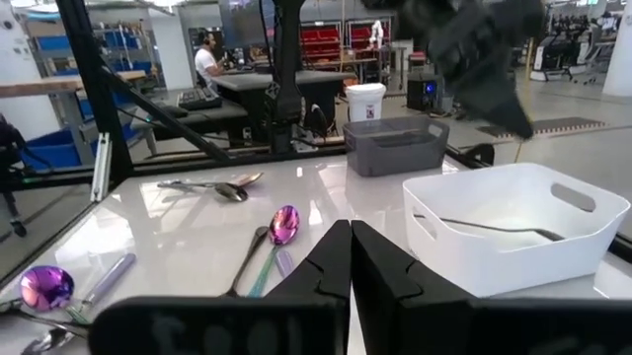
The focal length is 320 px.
[request] Sideways and up-down adjustment to point the claw at the silver spoon near (55,338) (millimeters)? Leave out the unit. Count right and down as positive.
[reply] (-258, 188)
[request] How far are the gripper fingertips from the black spoon near (262,231) (millimeters)? Leave out the unit.
[reply] 369
[request] sideways move needed to align with the teal handle near (260,284) (millimeters)? Leave out the unit. Positive means right.
[reply] -79
[request] How far does the hand have to reach forward to get level with the teal handle near (260,284) (millimeters)? Leave out the unit.
[reply] 200
[request] how far do the fingers have to go forward to get to the silver spoon near (55,338)
(Unit: millimeters) Leave out the unit.
[reply] 130
